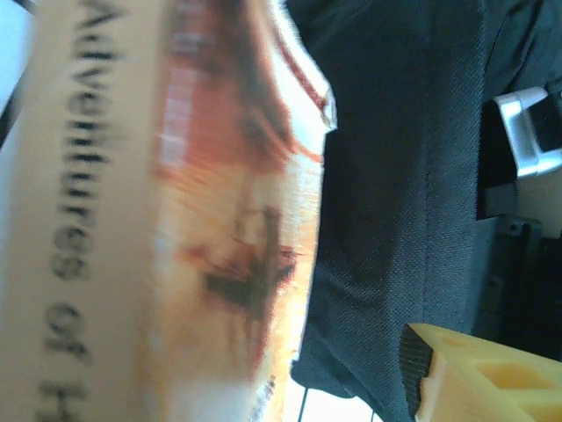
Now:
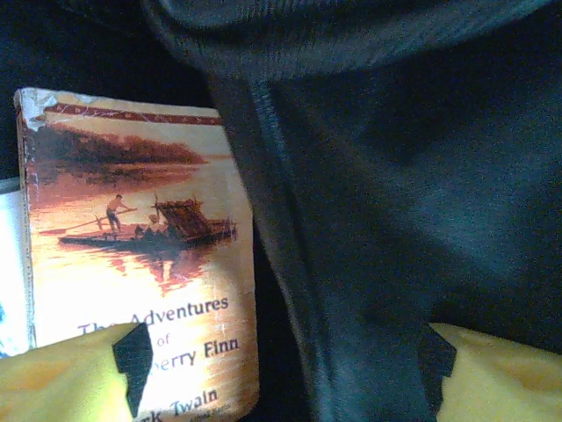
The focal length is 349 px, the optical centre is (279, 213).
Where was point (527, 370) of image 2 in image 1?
on the gripper
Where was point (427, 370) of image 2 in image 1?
on the gripper
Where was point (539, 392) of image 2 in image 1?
on the gripper
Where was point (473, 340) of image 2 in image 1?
on the gripper
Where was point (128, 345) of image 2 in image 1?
on the gripper
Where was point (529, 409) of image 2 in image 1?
on the gripper
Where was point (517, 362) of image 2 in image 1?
on the gripper
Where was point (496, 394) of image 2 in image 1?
on the gripper
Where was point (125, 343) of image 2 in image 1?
on the gripper
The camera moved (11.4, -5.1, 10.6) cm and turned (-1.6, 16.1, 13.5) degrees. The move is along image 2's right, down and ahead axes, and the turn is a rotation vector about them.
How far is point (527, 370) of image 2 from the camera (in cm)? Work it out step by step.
Match in image 1: it moves with the camera, so can't triangulate
Depth by eye: about 6.7 cm
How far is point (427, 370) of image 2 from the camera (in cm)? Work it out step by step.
Match in image 1: it moves with the camera, so can't triangulate
Depth by eye: about 9.1 cm
